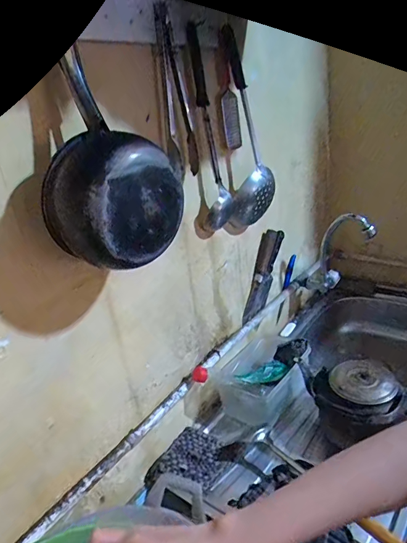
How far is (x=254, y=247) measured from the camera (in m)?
1.079

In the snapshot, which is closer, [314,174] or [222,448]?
[222,448]

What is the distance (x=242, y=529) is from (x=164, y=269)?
530 millimetres

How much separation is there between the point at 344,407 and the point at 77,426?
518mm

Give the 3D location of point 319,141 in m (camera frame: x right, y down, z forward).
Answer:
(0.418, -0.469, 1.426)

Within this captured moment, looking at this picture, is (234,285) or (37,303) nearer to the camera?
(37,303)

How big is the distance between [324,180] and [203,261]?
84.2 centimetres

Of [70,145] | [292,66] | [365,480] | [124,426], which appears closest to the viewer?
[365,480]

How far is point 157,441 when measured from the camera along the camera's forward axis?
2.748 ft

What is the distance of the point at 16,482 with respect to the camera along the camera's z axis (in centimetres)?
60.3

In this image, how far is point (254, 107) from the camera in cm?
140.9

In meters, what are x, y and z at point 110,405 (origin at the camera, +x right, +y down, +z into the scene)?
(-0.171, 0.246, 0.727)

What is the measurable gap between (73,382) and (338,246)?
1248 millimetres

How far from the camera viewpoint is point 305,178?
148.0cm

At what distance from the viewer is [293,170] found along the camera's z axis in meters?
1.447

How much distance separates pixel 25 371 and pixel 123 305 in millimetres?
191

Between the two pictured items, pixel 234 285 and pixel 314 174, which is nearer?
pixel 234 285

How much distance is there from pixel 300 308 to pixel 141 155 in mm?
1071

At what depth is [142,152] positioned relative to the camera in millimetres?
516

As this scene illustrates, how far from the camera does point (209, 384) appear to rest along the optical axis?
0.933 m

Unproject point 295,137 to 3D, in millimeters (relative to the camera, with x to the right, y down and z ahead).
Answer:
(314, -457, 1345)

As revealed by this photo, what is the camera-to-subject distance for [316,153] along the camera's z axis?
58.88 inches

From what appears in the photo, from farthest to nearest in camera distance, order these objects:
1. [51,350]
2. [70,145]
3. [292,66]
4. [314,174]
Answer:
[314,174] → [292,66] → [51,350] → [70,145]
